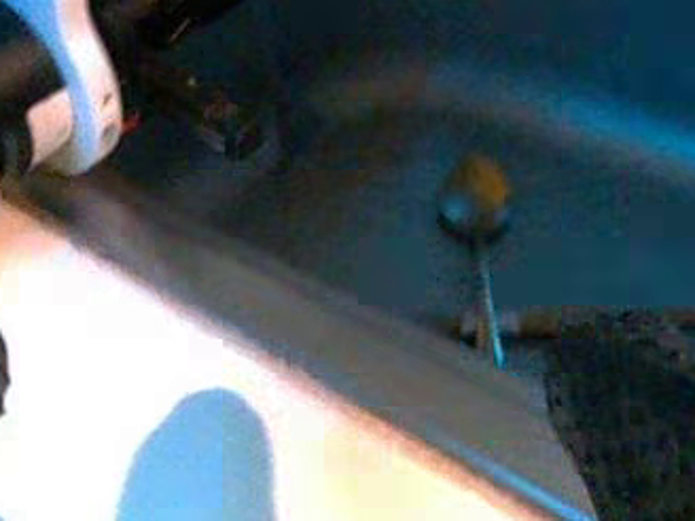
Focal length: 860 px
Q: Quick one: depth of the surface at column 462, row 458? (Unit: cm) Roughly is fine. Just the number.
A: 17
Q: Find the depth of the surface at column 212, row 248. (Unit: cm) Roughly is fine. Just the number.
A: 22
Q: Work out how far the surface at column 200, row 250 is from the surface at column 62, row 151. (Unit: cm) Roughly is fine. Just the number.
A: 5
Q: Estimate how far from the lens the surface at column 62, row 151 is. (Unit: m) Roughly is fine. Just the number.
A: 0.24
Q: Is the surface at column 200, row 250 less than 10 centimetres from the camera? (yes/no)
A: No.
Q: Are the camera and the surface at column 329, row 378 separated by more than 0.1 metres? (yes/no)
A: Yes.
